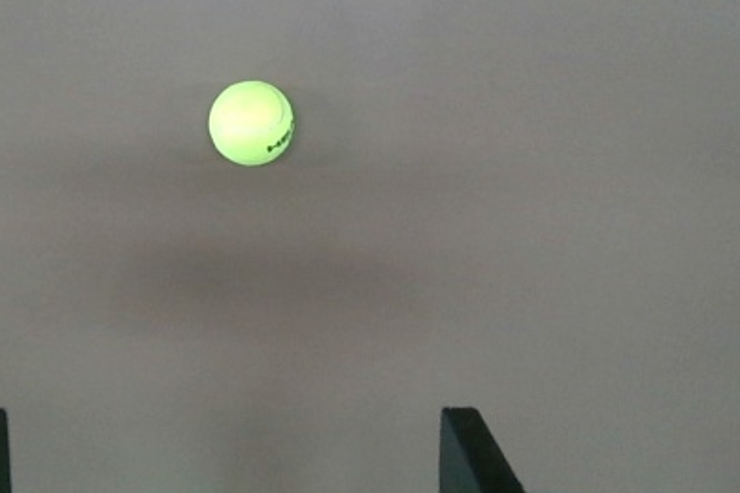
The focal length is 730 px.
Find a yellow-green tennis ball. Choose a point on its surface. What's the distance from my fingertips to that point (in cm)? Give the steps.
Where the fingertips would meet: pixel (227, 422), depth ≈ 16.4 cm
Yellow-green tennis ball: pixel (253, 114), depth ≈ 54.7 cm
Ahead = object depth - fingertip depth = 54.7 - 16.4 = 38.3 cm
Right of the fingertips ≈ -0.5 cm
Down from the fingertips ≈ -8.6 cm
Distance = sqrt(ahead^2 + right^2 + down^2) = sqrt(38.3^2 + (-0.5)^2 + (-8.6)^2) = 39.3 cm
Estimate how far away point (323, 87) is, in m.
0.60
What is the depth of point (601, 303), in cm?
63.4
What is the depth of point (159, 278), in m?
0.64
